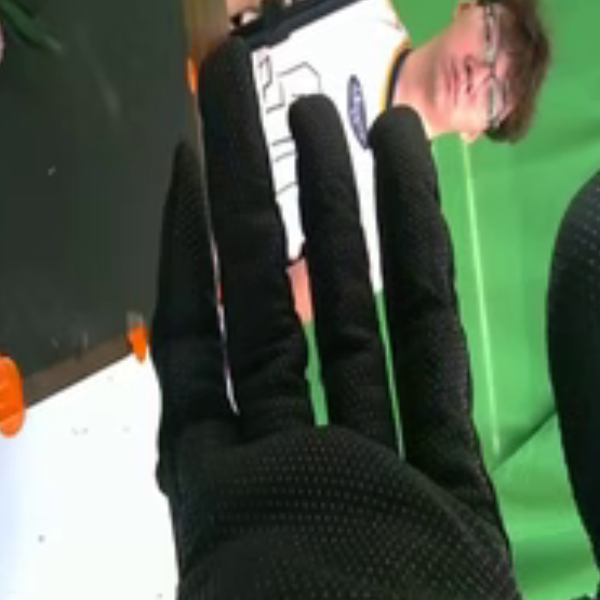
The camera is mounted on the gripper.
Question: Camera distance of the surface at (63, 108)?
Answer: It's roughly 19.3 cm from the lens.

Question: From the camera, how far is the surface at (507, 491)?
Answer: I'd estimate 121.6 cm.

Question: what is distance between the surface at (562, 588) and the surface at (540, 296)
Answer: Roughly 55.3 cm.

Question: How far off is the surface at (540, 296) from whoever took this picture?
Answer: The camera is 119.6 cm from the surface at (540, 296).

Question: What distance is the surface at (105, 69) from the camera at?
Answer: Roughly 22.7 cm from the viewpoint.

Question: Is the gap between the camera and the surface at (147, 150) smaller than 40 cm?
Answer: Yes.

